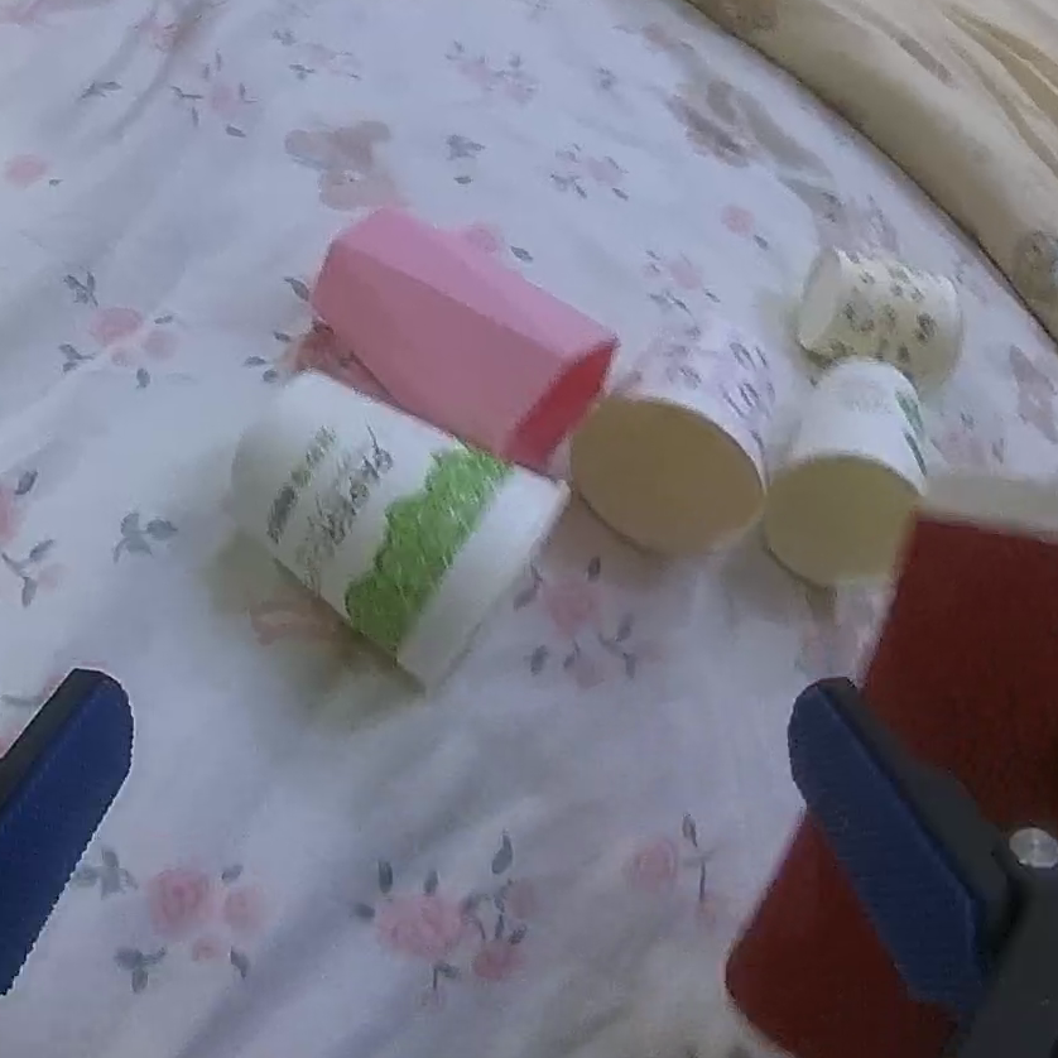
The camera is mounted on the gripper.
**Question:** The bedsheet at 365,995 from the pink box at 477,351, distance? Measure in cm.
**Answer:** 19.4 centimeters

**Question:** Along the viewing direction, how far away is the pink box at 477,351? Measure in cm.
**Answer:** 23.7 centimeters

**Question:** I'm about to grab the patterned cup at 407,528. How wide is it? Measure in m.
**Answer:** 0.055 meters

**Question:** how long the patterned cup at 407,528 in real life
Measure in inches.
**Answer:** 3.2 inches

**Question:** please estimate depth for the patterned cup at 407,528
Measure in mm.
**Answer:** 196 millimeters

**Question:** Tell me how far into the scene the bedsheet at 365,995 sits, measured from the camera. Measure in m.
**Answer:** 0.178 meters

